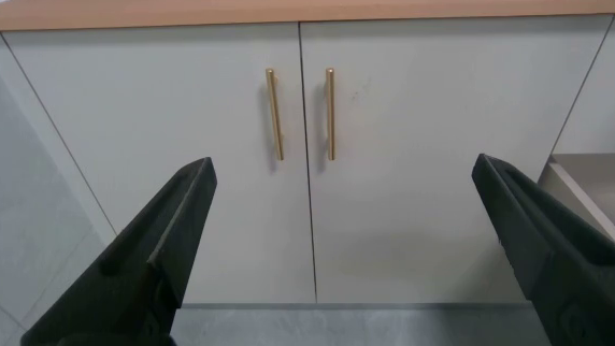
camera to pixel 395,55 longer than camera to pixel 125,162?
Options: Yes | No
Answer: No
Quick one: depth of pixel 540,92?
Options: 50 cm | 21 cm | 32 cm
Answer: 50 cm
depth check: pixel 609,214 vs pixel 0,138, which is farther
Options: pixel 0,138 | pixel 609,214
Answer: pixel 609,214
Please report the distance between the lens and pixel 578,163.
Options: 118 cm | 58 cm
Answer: 58 cm
